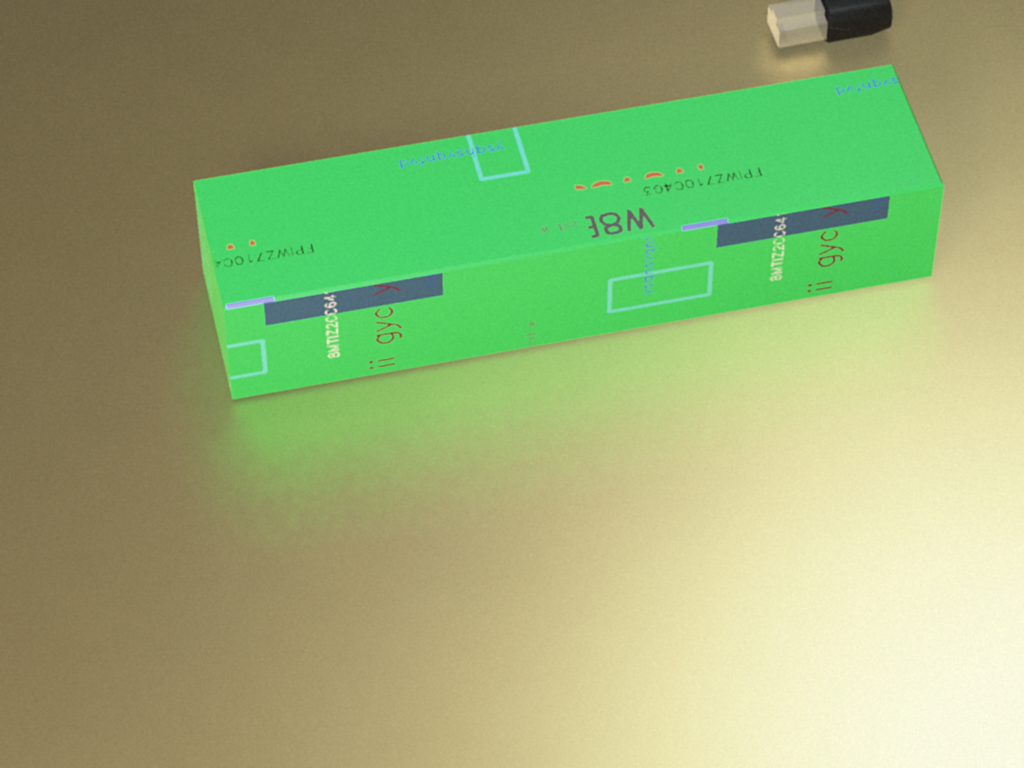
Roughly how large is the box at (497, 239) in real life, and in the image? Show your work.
Actual span ≈ 19.9 cm
Edge pixels: (208, 290), (934, 163)
Apparent span = √((934 − 208)² + (290 − 163)²) = 737 px
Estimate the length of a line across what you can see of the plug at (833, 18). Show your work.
Actual span ≈ 3.7 cm
Edge pixels: (769, 25), (892, 13)
Apparent span = √((892 − 769)² + (25 − 13)²) = 124 px
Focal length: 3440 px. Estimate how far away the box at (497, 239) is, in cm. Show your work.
Depth = focal length × actual span / apparent span = 3440 × 19.9 / 737 = 92.9 cm
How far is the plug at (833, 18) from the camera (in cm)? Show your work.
Depth = focal length × actual span / apparent span = 3440 × 3.7 / 124 = 102.6 cm
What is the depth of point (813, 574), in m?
0.893
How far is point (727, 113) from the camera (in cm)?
94.5
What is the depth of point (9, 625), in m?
0.883
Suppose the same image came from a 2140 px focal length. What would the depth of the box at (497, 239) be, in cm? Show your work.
Depth = focal length × actual span / apparent span = 2140 × 19.9 / 737 = 57.8 cm
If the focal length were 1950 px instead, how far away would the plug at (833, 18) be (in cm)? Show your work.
Depth = focal length × actual span / apparent span = 1950 × 3.7 / 124 = 58.2 cm
